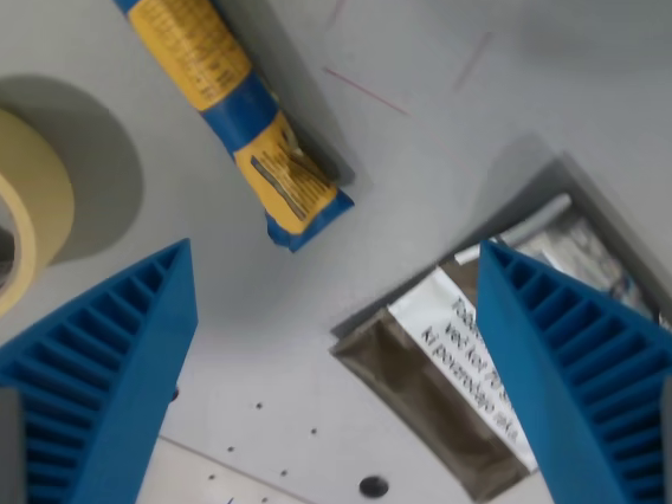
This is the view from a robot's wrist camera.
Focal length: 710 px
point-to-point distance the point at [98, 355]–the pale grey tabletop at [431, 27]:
0.248 m
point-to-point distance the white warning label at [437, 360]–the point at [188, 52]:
0.202 m
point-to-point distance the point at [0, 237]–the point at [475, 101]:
0.245 m
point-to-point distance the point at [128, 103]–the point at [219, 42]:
0.065 m
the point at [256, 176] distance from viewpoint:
0.317 m
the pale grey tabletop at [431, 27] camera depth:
0.318 m
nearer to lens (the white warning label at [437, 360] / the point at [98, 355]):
The point at [98, 355]
